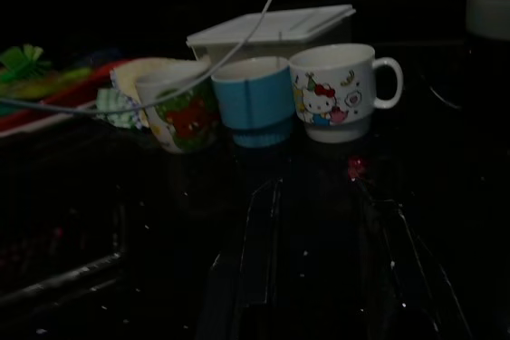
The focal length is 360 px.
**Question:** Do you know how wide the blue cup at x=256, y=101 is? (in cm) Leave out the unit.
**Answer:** 7.8

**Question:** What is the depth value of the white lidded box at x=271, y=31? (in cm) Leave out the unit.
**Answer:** 42.0

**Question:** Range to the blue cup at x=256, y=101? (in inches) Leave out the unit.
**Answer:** 14.3

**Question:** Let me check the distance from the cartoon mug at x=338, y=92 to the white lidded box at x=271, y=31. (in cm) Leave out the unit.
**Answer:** 13.6

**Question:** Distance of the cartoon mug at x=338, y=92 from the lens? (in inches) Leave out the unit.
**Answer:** 13.2

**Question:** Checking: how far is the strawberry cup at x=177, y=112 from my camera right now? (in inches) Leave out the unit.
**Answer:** 15.1

